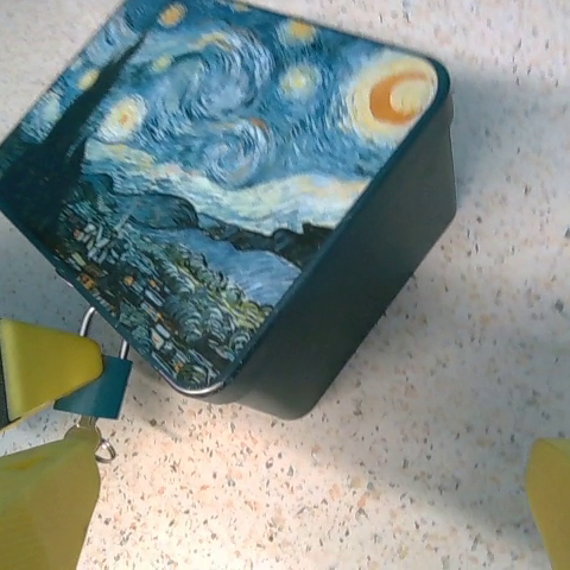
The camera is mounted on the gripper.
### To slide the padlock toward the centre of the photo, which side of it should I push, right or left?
left

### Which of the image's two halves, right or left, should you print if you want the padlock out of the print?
right

